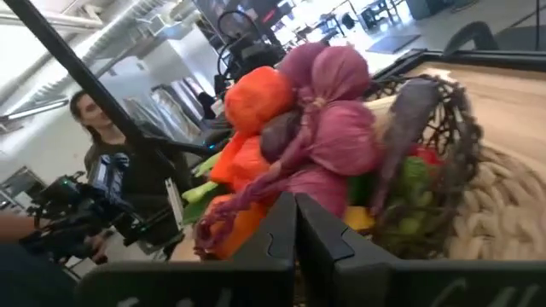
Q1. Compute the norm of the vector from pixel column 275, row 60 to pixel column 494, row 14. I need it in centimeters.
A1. Around 362.1 cm.

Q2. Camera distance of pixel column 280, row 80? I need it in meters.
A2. 0.276 m.

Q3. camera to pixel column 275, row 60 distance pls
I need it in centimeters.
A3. Roughly 53.7 cm.

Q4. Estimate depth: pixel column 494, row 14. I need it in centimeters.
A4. Estimated at 293.2 cm.

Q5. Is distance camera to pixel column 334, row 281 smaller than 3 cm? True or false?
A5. False

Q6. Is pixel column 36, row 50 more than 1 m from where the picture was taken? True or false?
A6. True

